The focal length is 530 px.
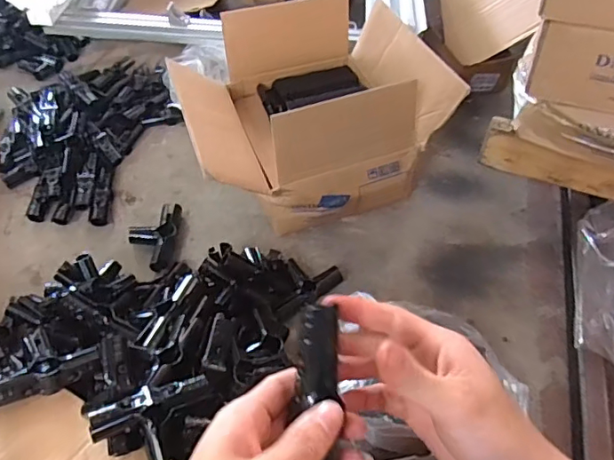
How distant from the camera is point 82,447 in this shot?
630 millimetres

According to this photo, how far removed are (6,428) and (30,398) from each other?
1.53 inches

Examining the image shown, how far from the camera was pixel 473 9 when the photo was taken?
1.25 m

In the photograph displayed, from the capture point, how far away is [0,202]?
101.1cm

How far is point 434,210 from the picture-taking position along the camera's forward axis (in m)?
1.05

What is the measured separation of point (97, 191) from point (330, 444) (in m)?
0.85

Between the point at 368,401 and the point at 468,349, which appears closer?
the point at 468,349

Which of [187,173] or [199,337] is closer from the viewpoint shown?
[199,337]

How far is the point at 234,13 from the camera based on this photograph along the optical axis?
3.268 ft

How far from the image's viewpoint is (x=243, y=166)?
2.904 feet

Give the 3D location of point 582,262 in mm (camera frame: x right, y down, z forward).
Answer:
(460, 52, 893)

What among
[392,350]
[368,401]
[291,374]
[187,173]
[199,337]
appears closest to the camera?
[392,350]

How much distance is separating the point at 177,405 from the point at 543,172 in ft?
2.56

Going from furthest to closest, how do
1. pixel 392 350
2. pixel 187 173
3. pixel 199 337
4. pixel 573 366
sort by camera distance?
pixel 187 173, pixel 573 366, pixel 199 337, pixel 392 350

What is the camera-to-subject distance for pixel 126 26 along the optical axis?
119.9 centimetres

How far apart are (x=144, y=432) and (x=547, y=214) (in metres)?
0.84

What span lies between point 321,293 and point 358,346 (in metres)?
0.53

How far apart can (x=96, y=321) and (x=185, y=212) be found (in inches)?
12.51

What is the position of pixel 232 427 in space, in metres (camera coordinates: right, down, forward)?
(-0.040, 0.105, 0.291)

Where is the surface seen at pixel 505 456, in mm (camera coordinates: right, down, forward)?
(110, 125, 306)

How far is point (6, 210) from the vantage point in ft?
3.29

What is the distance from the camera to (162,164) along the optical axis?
1092 mm

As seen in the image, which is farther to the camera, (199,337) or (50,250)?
(50,250)
